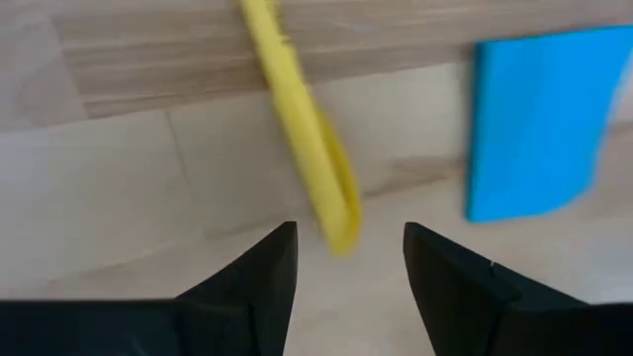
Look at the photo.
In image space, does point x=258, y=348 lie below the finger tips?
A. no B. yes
B

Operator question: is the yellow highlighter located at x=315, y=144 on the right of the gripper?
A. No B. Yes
A

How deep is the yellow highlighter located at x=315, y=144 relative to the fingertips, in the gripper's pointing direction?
7 mm

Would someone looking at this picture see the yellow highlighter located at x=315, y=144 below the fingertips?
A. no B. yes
A

